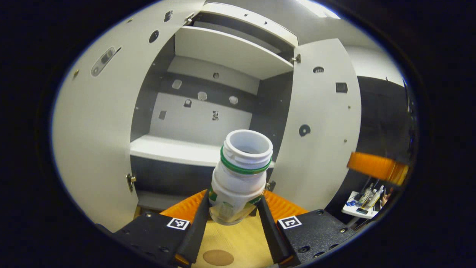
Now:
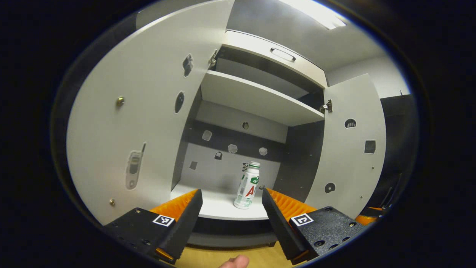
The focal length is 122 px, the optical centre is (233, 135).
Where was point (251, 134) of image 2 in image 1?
[221, 83]
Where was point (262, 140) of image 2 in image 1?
[232, 89]
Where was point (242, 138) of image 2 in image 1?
[212, 86]
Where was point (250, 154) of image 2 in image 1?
[219, 102]
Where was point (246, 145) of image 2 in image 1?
[216, 93]
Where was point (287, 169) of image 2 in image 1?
[258, 119]
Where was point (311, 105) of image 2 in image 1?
[281, 56]
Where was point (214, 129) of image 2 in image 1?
[184, 78]
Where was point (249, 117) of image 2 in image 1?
[220, 69]
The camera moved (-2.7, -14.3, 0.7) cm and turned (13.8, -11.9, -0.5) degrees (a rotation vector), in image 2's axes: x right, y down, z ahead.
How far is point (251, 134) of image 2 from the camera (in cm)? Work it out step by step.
Same point in image 1: (221, 83)
Lens distortion: too large to triangulate
Estimated depth ≈ 61.3 cm
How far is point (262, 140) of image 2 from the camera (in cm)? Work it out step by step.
Same point in image 1: (232, 89)
Lens distortion: too large to triangulate
Estimated depth ≈ 62.3 cm
